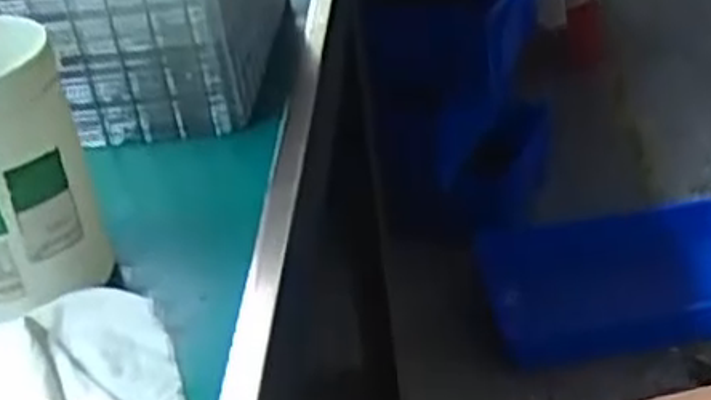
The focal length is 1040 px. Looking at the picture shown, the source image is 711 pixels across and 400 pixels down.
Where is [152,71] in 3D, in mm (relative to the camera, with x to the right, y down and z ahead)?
(-131, -83, 700)

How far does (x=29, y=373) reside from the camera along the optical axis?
50.3cm

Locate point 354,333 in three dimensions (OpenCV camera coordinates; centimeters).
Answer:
(0.0, 17.7, 136.8)

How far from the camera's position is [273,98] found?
0.749 meters

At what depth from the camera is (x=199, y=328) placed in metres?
0.558

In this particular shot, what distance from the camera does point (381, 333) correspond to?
1396 millimetres

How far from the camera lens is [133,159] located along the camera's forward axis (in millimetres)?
727

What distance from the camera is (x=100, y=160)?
721mm

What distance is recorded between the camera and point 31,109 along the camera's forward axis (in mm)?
522

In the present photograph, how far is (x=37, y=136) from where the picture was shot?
0.528m

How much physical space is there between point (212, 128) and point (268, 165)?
0.147ft

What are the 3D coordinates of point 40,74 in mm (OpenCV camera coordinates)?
(-151, -59, 521)

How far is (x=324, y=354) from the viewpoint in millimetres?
1354
